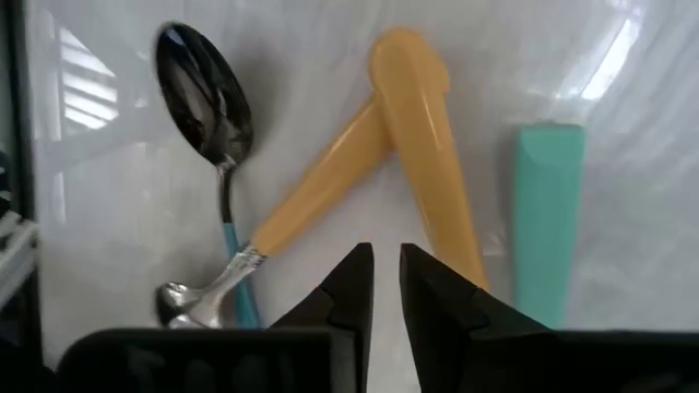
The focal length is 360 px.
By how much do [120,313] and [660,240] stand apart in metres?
0.259

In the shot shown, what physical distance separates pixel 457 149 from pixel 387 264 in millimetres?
55

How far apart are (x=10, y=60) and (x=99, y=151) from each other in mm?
54

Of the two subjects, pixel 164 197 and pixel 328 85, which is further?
pixel 164 197

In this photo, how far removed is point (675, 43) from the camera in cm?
10.0

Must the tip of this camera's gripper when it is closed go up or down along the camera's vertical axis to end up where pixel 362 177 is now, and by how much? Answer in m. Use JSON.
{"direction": "up", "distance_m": 0.027}

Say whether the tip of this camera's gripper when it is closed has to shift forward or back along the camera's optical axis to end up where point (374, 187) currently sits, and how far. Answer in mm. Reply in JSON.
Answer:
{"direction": "forward", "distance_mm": 28}

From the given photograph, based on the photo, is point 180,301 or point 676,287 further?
point 180,301

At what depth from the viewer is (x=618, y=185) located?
0.115 meters

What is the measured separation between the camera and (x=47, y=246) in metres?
0.198

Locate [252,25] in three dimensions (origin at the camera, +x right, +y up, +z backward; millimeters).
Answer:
(-37, 63, -128)

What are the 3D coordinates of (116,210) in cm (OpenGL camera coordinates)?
(-11.9, -0.6, -17.7)

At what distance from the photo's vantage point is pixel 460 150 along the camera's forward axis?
0.408 feet

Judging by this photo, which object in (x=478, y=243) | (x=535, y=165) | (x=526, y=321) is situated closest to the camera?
(x=526, y=321)

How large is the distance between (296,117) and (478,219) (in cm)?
7.9

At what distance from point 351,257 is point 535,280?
70 millimetres

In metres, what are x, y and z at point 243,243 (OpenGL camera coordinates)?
(-0.050, -0.021, -0.161)

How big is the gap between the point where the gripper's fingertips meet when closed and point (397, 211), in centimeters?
3.3

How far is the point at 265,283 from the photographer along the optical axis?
0.549 ft

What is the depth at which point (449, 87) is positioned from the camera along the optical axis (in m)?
0.109

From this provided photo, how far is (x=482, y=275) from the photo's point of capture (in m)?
0.124

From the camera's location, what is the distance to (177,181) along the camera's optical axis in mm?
161

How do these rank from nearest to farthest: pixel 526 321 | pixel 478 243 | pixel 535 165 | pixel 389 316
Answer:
pixel 526 321
pixel 535 165
pixel 478 243
pixel 389 316

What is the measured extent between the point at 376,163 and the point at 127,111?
115 millimetres

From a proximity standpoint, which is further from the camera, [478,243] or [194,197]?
[194,197]

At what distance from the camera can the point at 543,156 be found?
0.354 feet

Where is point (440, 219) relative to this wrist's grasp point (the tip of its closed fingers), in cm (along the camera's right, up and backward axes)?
(1.9, 1.2, -0.9)
